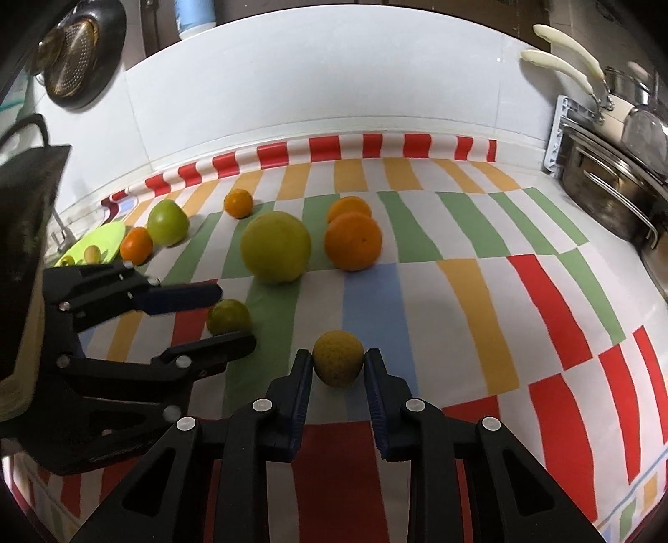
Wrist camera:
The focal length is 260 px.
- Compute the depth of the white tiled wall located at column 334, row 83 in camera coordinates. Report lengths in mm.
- 273 millimetres
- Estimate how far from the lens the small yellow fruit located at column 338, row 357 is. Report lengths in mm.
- 113 millimetres
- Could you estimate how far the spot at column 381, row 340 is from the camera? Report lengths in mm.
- 148 millimetres
